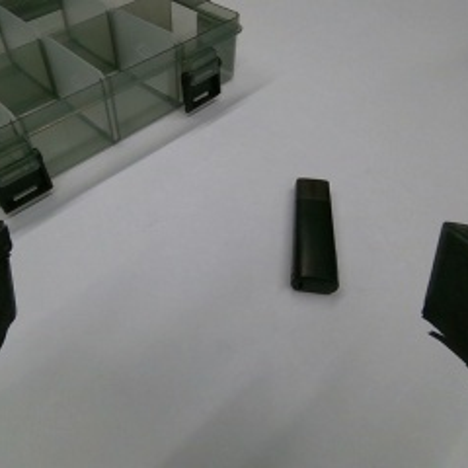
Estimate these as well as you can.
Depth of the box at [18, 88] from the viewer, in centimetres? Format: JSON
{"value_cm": 26.3}
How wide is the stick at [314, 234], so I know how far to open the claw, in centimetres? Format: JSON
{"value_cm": 1.8}
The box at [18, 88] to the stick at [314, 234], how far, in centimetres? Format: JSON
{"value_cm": 20.2}
